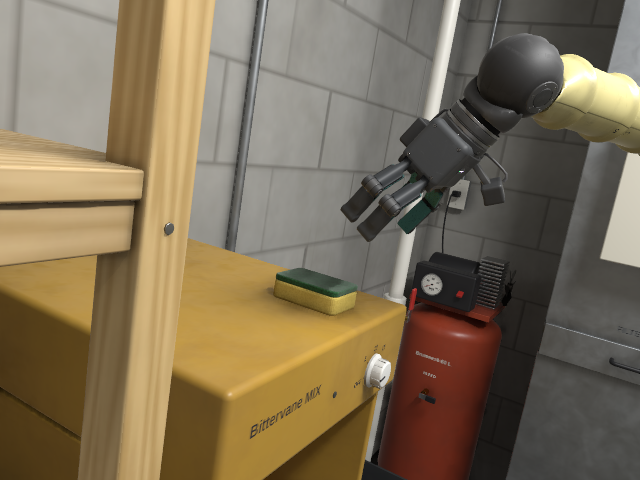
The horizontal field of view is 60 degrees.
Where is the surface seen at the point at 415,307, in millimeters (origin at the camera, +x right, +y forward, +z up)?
(345, 1985, -244)

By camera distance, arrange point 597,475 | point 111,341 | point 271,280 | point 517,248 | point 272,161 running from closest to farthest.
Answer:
point 111,341, point 271,280, point 272,161, point 597,475, point 517,248

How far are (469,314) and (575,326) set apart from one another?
1.277 feet

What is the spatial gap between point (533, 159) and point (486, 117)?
62.30 inches

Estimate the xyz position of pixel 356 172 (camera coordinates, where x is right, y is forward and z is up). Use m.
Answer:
(0.106, 1.597, 0.196)

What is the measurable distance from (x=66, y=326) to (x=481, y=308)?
1561mm

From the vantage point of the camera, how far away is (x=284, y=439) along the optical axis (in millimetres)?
549

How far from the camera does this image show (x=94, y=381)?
35.8 centimetres

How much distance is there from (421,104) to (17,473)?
163.3cm

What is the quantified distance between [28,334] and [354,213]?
14.70 inches

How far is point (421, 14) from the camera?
5.677ft

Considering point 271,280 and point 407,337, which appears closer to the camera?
point 271,280

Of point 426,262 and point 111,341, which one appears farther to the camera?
point 426,262

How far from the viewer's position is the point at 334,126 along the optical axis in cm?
142.8

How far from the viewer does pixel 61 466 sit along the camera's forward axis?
57.1 cm

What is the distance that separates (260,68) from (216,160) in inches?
8.51

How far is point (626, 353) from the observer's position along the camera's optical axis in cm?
141.5

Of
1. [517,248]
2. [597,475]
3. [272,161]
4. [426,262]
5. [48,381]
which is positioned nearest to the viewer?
[48,381]

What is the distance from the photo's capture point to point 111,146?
33.2cm

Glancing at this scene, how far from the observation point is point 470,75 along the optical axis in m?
2.120

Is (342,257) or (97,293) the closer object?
(97,293)

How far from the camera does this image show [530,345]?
2.089 metres

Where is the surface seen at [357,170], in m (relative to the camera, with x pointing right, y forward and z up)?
(0.109, 1.600, 0.202)
